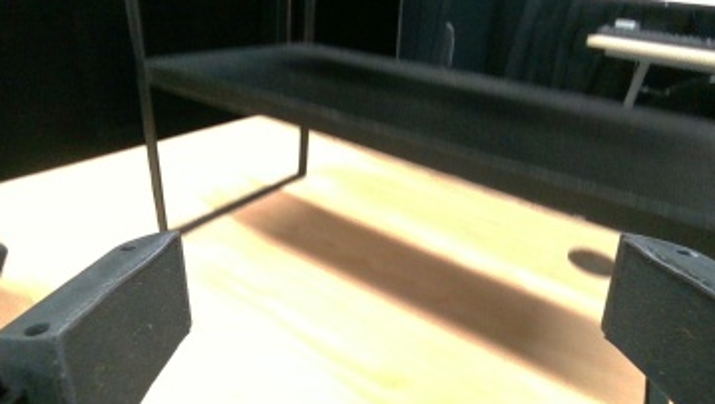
Depth estimate for the spot at (158, 16), please.
Answer:
109.6 cm.
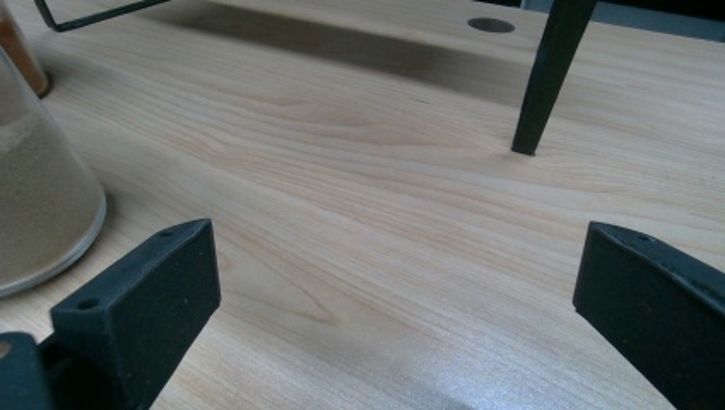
Depth estimate for the spot at (571, 248), please.
Answer:
12.8 cm.
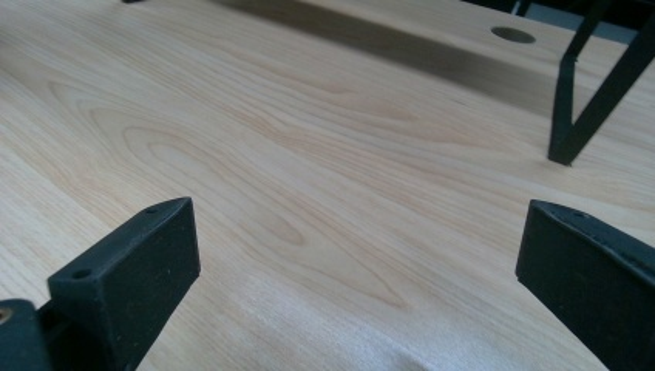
Depth estimate for the spot at (175, 59), please.
Answer:
19.0 cm.
